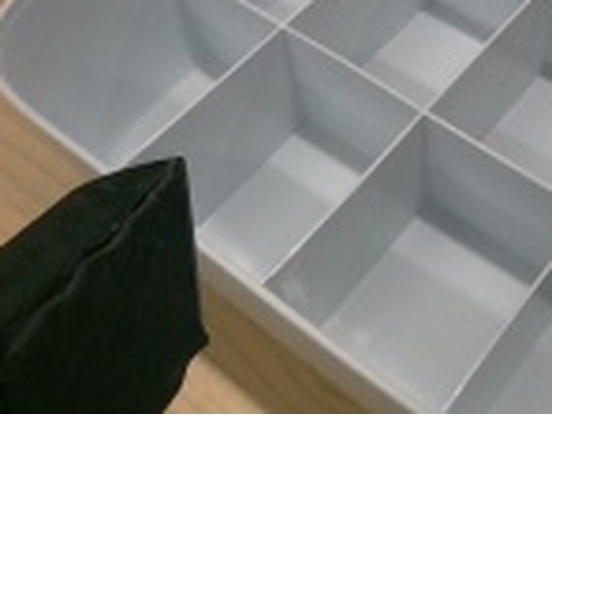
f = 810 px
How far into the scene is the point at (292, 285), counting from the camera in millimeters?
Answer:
246
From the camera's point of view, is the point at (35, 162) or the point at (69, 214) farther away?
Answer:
point at (35, 162)
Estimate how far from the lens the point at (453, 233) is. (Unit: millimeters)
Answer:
287
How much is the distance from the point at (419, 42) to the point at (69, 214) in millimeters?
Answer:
275
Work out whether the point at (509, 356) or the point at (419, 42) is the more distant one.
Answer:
point at (419, 42)
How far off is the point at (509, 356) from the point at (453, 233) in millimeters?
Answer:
64
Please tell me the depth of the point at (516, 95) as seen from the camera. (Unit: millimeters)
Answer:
306
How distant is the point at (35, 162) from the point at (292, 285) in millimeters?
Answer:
144
